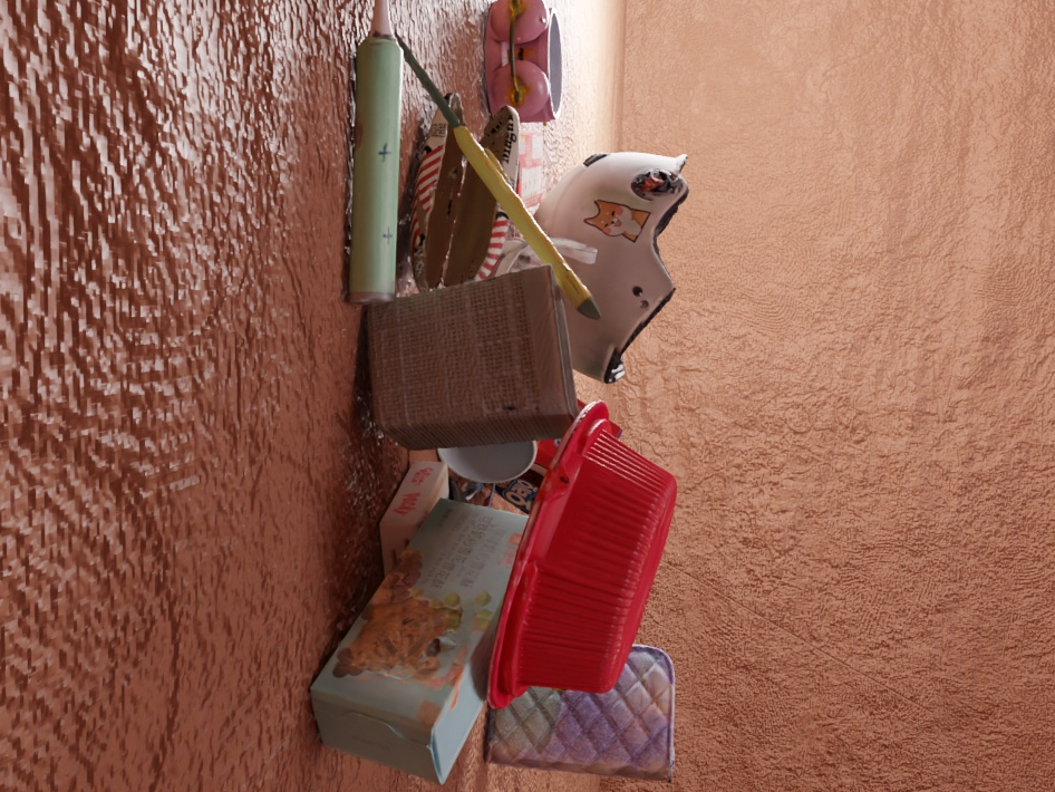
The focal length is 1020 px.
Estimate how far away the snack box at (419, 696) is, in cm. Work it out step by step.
Edge pixels: (464, 502), (378, 764)
Physical size ~ 16.2 cm
Size in the image = sqrt((464 - 378)**2 + (764 - 502)**2) = 276 px
Depth = focal length * physical size / size in the image = 1020 * 16.2 / 276 = 59.9 cm
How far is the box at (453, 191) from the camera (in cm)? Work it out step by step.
Edge pixels: (500, 108), (478, 280)
Physical size ~ 12.1 cm
Size in the image = sqrt((500 - 478)**2 + (280 - 108)**2) = 173 px
Depth = focal length * physical size / size in the image = 1020 * 12.1 / 173 = 71.3 cm
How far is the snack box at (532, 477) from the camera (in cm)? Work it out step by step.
Edge pixels: (511, 505), (613, 421)
Physical size ~ 11.7 cm
Size in the image = sqrt((613 - 511)**2 + (505 - 421)**2) = 132 px
Depth = focal length * physical size / size in the image = 1020 * 11.7 / 132 = 90.4 cm
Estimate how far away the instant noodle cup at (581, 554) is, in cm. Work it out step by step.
Edge pixels: (599, 400), (502, 709)
Physical size ~ 19.3 cm
Size in the image = sqrt((599 - 502)**2 + (709 - 400)**2) = 324 px
Depth = focal length * physical size / size in the image = 1020 * 19.3 / 324 = 60.8 cm
